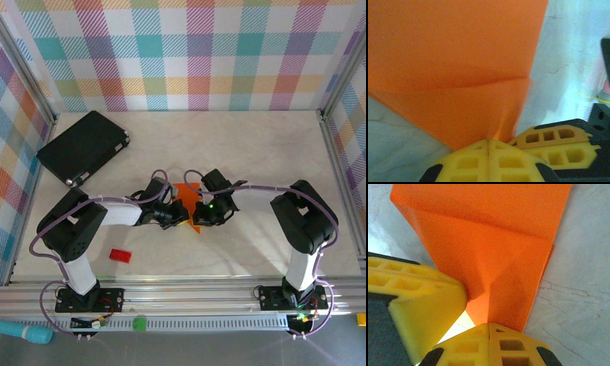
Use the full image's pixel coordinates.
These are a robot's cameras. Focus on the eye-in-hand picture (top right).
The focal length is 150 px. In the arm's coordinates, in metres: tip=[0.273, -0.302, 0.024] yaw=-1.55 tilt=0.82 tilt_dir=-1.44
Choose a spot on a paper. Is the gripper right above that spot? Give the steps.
Paper: at (455, 68)
Spot straight below the gripper: (481, 143)
Error right in the picture ≈ -0.016 m
Error up in the picture ≈ 0.052 m
Picture right, in the arm's axes = (cos(yaw), sin(yaw)) = (cos(-1.55), sin(-1.55)) = (0.021, -1.000)
Picture up, in the arm's axes = (-sin(yaw), cos(yaw)) = (1.000, 0.021)
Move = error right × picture right + error up × picture up = -0.016 × (0.021, -1.000) + 0.052 × (1.000, 0.021) = (0.052, 0.017) m
Target = tip + move = (0.273, -0.302) + (0.052, 0.017) = (0.325, -0.285) m
Distance to move = √(0.052² + 0.017²) = 0.055 m
Lined up (within 0.02 m)? 0.055 ≥ 0.02, so no
